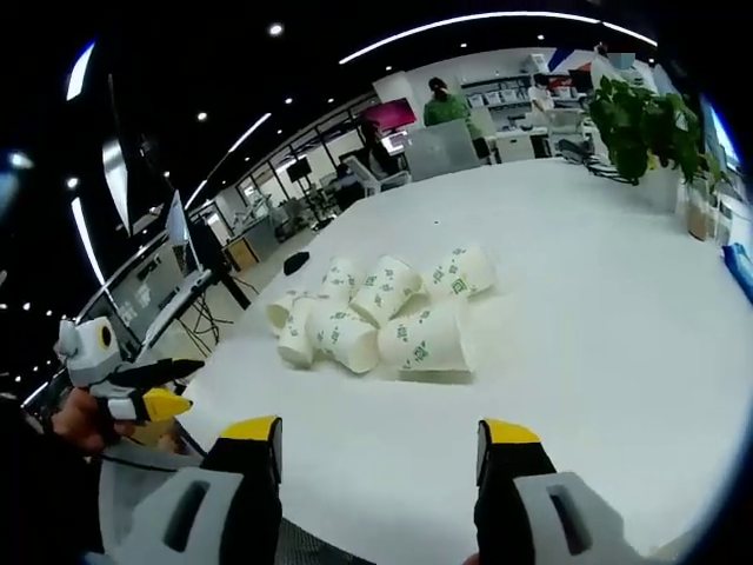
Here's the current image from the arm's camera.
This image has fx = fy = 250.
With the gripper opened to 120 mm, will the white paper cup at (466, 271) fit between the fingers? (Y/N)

Y

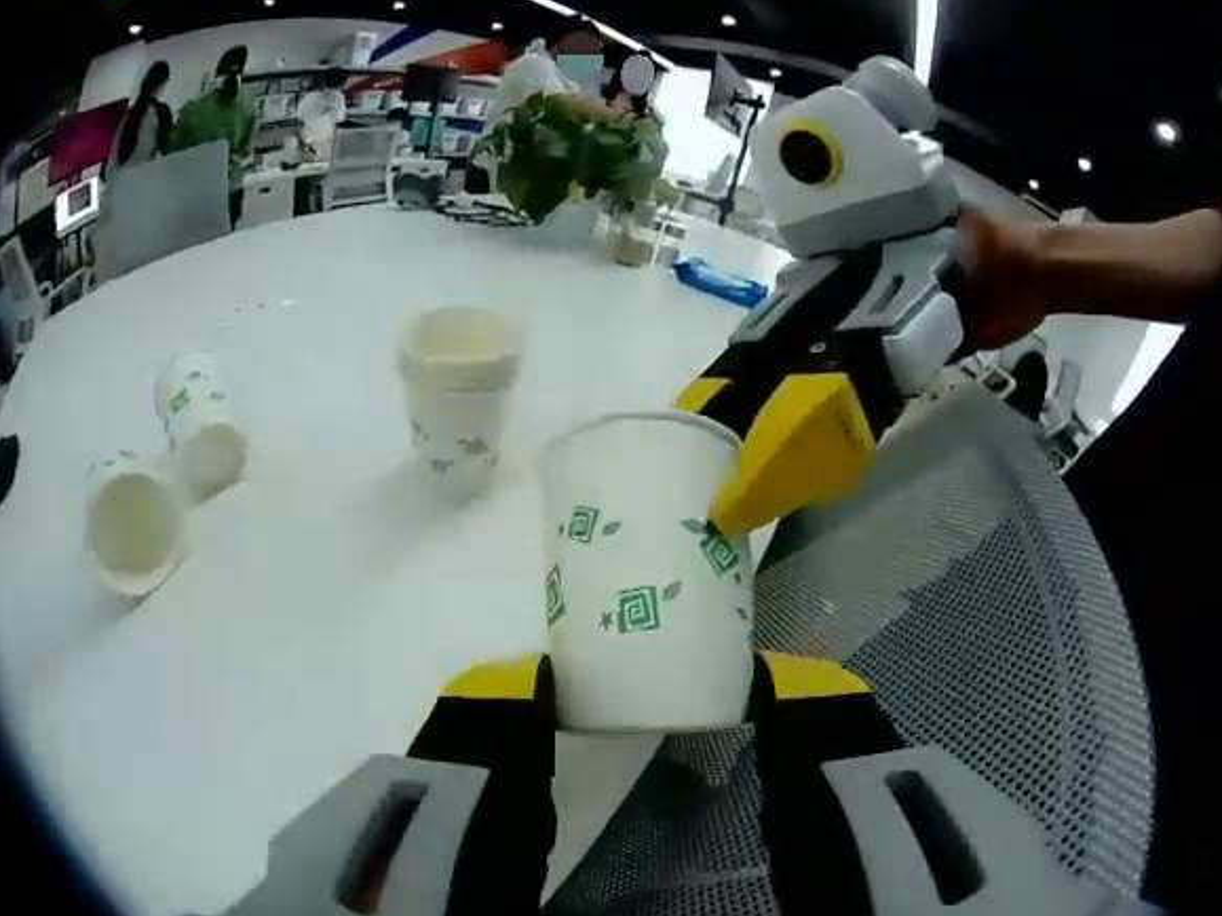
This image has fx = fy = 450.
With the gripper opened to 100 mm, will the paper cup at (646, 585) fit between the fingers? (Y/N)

Y

